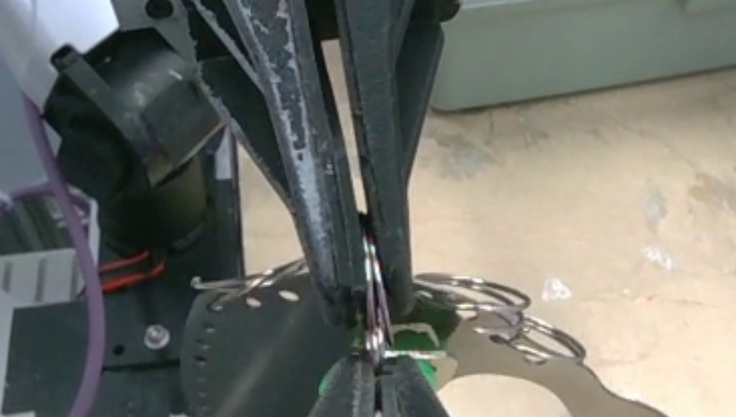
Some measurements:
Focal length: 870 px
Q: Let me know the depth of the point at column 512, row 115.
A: 60.1 centimetres
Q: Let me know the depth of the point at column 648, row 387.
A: 47.0 centimetres
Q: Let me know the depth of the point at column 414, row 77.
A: 18.0 centimetres
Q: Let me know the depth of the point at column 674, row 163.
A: 57.0 centimetres
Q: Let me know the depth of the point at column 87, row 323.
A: 49.5 centimetres
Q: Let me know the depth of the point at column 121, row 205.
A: 48.1 centimetres
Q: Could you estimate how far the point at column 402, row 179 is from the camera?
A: 14.3 centimetres
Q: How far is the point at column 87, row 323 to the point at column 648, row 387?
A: 31.3 centimetres
